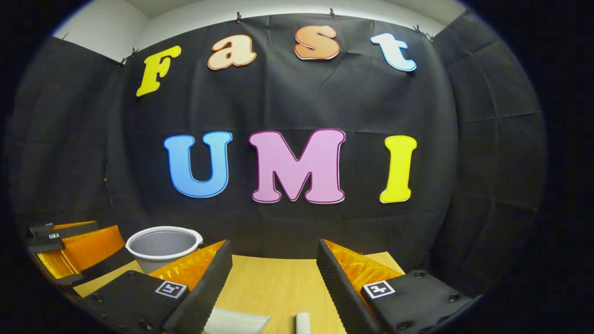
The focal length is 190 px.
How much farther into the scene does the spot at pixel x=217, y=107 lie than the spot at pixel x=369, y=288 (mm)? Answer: 434 millimeters
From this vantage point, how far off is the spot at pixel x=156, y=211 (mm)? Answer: 567 millimeters
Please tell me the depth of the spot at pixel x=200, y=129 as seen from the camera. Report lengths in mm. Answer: 511 millimeters
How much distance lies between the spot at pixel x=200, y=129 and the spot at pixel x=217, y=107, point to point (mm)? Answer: 98 millimeters
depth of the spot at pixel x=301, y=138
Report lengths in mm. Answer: 506 millimeters
